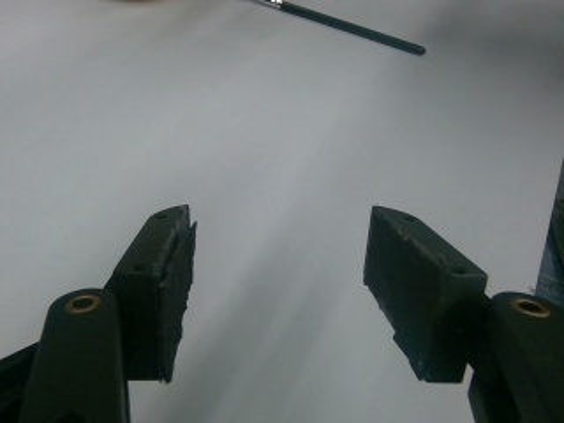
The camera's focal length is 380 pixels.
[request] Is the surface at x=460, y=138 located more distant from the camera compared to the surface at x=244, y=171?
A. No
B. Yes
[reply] B
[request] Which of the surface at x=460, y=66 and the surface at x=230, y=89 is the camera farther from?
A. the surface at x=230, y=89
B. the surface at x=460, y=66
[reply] B
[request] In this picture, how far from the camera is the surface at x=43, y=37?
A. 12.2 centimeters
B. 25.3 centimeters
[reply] B
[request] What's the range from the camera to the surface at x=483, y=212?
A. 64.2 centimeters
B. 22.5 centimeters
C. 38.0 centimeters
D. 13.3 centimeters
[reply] B
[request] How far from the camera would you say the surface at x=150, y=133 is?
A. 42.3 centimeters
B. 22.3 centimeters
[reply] B
